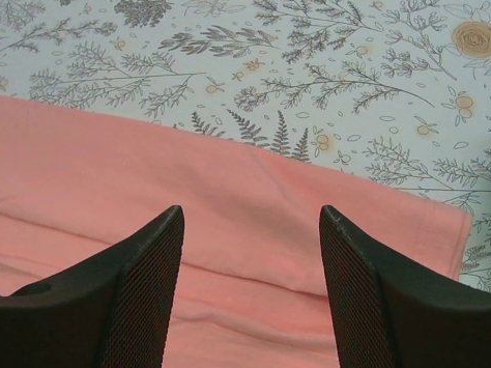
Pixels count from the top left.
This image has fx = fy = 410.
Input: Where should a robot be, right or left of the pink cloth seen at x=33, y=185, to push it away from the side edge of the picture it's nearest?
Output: Left.
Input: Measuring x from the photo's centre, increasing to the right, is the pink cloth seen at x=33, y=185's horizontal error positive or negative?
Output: Negative.
